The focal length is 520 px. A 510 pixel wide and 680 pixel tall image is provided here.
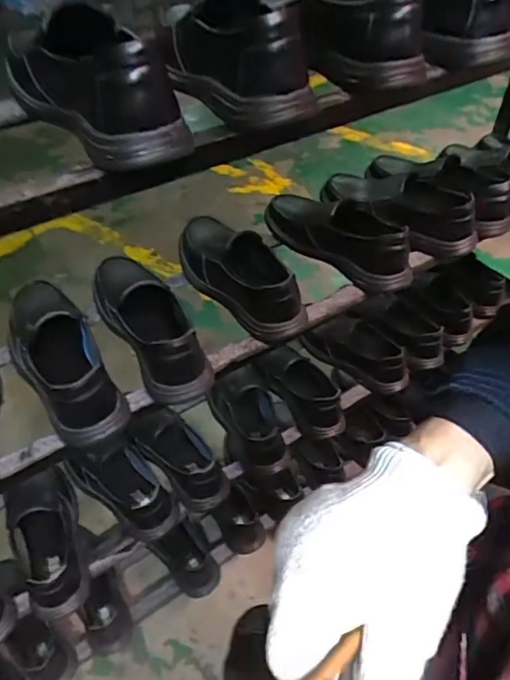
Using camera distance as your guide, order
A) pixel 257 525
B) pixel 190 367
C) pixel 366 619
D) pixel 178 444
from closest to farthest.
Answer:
pixel 366 619
pixel 190 367
pixel 178 444
pixel 257 525

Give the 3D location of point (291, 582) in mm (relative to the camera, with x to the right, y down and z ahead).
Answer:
(16, 107, 229)

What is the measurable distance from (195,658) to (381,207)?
100.3cm

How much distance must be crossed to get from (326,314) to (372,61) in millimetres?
343

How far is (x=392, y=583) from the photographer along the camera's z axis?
9.10 inches

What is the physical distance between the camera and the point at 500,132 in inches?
45.50

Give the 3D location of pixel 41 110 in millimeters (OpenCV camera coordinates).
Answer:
(-220, -237, 534)

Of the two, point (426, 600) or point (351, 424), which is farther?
point (351, 424)

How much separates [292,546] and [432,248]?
2.366 feet

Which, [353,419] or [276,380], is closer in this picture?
[276,380]

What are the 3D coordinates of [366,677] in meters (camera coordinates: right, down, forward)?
(0.048, 0.144, 0.220)

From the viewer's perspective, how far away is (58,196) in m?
0.43

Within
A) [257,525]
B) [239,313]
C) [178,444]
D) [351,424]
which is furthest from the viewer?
[351,424]

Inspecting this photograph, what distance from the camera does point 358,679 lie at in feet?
0.72

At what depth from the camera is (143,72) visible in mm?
407

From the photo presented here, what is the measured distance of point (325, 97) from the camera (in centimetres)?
55.6

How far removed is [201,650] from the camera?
1.13 meters

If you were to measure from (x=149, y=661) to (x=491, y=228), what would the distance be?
3.606 ft

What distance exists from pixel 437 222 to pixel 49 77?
0.61m

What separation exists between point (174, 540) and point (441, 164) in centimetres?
91.2

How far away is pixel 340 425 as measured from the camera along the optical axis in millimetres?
962

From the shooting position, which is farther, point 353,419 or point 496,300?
point 353,419

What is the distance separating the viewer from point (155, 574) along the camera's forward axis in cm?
120.1
